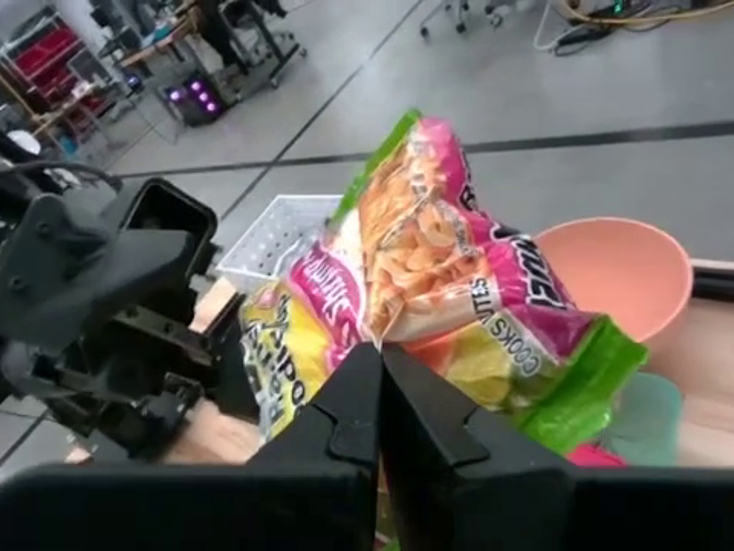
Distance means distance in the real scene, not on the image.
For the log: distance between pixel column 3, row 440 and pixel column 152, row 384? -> I get 3.29 m.
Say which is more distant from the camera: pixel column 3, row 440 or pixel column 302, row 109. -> Pixel column 302, row 109, by depth.
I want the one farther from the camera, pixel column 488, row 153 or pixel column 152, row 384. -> Pixel column 488, row 153, it's more distant.
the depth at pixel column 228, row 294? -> 0.82 m.
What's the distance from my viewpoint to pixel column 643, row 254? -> Close to 0.44 m.
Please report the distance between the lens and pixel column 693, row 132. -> Estimated at 1.89 m.
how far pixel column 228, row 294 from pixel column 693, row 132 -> ~1.86 m
